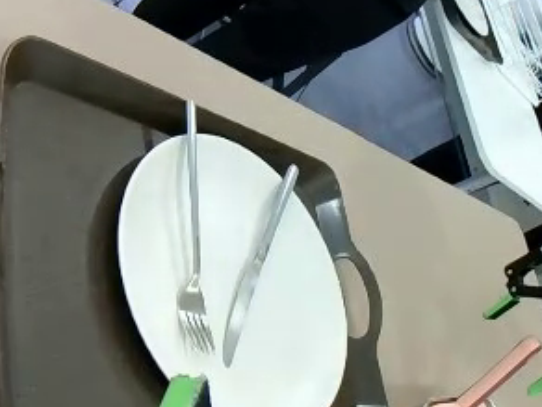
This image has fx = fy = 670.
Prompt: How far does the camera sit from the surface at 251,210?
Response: 593 millimeters.

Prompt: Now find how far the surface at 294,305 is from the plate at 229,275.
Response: 76 millimeters.

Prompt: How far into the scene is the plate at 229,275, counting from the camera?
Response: 544 millimeters.

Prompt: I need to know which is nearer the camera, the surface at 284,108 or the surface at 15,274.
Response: The surface at 15,274.

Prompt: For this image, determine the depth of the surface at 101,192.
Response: 486 millimeters.

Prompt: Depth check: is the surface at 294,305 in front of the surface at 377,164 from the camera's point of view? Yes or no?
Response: Yes.

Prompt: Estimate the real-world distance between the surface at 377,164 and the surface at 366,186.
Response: 64 millimeters.

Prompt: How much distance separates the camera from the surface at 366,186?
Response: 816 millimeters.

